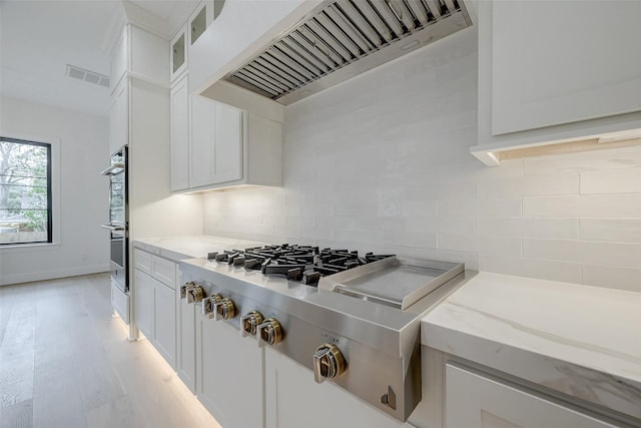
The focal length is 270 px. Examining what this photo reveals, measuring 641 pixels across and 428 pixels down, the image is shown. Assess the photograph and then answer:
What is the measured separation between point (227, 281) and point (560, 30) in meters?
1.19

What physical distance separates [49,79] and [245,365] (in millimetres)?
4557

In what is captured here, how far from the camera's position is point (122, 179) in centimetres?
237

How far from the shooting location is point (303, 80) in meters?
1.48

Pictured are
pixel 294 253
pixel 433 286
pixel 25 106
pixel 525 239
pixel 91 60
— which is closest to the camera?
pixel 433 286

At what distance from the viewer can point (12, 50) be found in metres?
2.81

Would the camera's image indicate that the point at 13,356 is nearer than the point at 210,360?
No

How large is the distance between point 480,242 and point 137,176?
2548mm

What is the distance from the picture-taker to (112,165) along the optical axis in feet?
8.21

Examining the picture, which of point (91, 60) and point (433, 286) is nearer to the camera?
point (433, 286)

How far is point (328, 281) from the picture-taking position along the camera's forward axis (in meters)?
0.83

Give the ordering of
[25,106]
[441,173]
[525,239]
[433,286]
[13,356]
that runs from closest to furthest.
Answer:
[433,286], [525,239], [441,173], [13,356], [25,106]

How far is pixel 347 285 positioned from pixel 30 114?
582cm

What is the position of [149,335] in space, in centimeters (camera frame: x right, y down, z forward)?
(-127, 90, 202)

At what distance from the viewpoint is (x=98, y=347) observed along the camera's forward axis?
2262 millimetres

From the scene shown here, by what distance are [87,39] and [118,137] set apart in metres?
1.10

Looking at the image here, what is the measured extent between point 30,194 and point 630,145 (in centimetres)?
643

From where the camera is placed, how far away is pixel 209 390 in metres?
1.25

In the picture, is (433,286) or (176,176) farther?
(176,176)

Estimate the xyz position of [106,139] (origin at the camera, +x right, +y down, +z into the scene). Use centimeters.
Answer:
(-379, -131, 481)

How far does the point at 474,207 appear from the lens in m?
1.06

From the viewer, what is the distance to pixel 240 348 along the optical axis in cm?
105

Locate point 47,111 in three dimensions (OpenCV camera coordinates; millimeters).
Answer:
(-4288, -1605, 4262)
